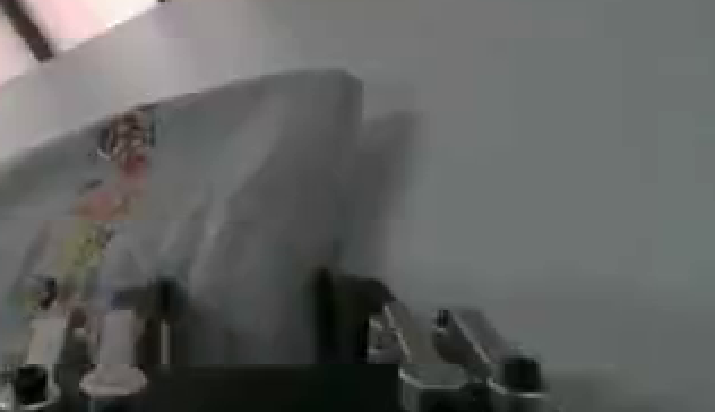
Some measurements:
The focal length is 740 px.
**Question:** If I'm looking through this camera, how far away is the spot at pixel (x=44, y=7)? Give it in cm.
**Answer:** Its depth is about 176.6 centimetres.

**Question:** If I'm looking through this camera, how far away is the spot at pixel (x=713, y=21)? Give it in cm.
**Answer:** Its depth is about 26.5 centimetres.

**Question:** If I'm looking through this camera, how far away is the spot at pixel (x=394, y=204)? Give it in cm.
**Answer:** Its depth is about 26.3 centimetres.

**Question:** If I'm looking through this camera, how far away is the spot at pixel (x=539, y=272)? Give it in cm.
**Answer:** Its depth is about 21.3 centimetres.

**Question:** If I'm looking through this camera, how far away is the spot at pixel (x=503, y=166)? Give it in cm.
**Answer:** Its depth is about 25.3 centimetres.

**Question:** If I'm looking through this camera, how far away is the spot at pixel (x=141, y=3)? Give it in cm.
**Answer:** Its depth is about 173.9 centimetres.

